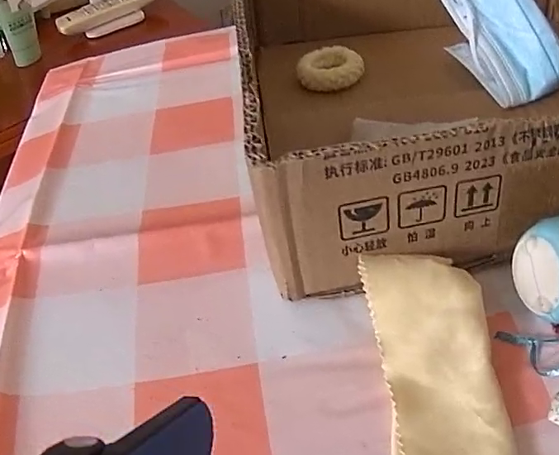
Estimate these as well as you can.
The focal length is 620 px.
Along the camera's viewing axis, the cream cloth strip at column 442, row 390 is 22 centimeters out.
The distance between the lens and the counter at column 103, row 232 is 33 centimeters.
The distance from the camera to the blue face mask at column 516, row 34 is 33 centimeters.
